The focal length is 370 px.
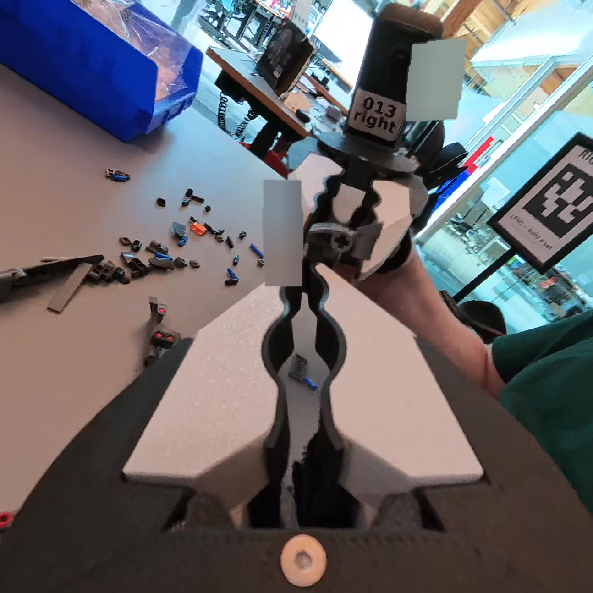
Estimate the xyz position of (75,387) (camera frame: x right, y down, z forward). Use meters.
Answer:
(-0.132, 0.055, 0.224)

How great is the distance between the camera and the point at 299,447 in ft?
0.963

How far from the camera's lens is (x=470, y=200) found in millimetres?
4292

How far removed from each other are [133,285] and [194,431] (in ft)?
0.872

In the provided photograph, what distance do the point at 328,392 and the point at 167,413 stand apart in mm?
33

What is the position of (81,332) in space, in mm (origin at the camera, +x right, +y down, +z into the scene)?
(-144, 24, 251)

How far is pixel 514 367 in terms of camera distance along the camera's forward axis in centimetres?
39.2

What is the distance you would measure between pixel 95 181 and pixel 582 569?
16.80 inches

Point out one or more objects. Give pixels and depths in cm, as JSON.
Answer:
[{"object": "long dark grey assembly", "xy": [33, 274], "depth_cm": 24.8}]

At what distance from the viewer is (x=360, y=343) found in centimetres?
9.2

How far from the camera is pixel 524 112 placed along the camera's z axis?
4527 mm

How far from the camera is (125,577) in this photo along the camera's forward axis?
47mm

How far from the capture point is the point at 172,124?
23.00 inches

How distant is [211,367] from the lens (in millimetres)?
86
